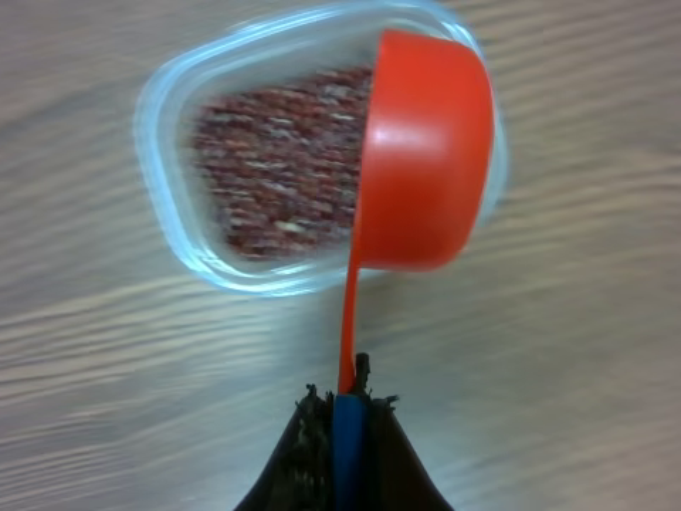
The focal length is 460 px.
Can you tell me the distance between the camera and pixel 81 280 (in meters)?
0.284

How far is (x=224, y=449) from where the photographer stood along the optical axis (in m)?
0.296

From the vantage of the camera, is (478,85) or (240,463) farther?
(240,463)

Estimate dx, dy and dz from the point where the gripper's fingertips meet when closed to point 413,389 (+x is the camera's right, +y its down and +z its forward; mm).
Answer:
(44, 52, 200)

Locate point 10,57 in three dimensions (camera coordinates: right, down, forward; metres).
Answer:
(-0.191, -0.115, 0.271)

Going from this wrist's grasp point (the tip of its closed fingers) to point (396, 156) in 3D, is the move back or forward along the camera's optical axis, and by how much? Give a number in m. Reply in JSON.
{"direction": "forward", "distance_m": 0.020}

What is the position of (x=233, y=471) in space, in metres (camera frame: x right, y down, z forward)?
(-0.068, 0.139, 0.297)

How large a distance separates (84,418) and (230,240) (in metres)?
0.156

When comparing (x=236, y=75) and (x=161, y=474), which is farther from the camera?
(x=161, y=474)

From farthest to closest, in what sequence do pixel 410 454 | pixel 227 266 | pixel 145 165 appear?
pixel 145 165
pixel 227 266
pixel 410 454

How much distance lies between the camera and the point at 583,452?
11.88 inches

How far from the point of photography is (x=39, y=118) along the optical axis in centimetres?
27.4

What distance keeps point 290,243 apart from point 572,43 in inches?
8.41

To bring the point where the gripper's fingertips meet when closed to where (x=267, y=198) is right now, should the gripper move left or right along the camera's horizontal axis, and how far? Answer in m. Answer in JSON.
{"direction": "left", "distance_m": 0.043}

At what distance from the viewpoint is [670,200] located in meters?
0.288

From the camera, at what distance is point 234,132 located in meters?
0.242

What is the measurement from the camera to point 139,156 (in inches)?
10.93

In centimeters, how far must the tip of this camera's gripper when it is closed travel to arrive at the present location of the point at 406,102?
7.7

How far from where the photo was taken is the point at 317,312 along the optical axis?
28.9 cm

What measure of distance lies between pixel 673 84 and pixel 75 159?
37.2cm

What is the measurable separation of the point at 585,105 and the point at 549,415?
0.660 feet

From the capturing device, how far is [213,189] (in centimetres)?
24.4

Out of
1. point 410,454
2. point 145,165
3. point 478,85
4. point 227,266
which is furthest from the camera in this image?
point 145,165

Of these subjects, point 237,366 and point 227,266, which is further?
point 237,366

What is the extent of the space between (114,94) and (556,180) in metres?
0.275

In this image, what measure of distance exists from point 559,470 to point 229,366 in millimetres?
230

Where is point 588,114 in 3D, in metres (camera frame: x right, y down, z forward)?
(0.156, -0.089, 0.282)
